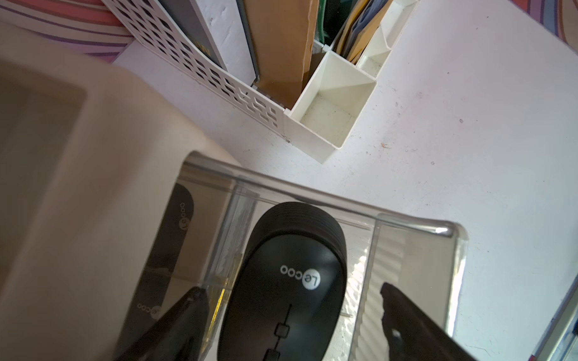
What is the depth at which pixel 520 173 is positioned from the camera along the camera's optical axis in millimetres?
310

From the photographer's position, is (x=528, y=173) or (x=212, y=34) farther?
(x=528, y=173)

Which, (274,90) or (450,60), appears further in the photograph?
(450,60)

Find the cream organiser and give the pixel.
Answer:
[101, 189]

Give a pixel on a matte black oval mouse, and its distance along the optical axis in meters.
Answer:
(283, 324), 0.098 meters

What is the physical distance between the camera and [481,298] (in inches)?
11.50

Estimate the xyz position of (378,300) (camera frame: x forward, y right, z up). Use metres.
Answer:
(0.155, 0.065, -0.082)

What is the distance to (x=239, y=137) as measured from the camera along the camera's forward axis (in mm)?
308

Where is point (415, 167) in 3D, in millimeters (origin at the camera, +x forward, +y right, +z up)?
(308, 185, 18)

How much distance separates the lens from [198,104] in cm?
31.2

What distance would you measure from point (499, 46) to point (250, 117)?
1.330 ft

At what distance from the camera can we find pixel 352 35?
21.4cm

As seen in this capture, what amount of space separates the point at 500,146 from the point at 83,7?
598 millimetres

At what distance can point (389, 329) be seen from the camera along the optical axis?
87 mm

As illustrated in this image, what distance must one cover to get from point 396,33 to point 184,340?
37.2cm

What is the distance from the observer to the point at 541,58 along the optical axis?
0.328m

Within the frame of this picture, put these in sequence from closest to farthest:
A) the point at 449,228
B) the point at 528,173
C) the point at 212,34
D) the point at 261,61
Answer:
the point at 449,228, the point at 212,34, the point at 261,61, the point at 528,173

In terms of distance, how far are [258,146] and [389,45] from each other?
0.221 meters

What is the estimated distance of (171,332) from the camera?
0.073m

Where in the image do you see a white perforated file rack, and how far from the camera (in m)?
(216, 75), 0.251 m
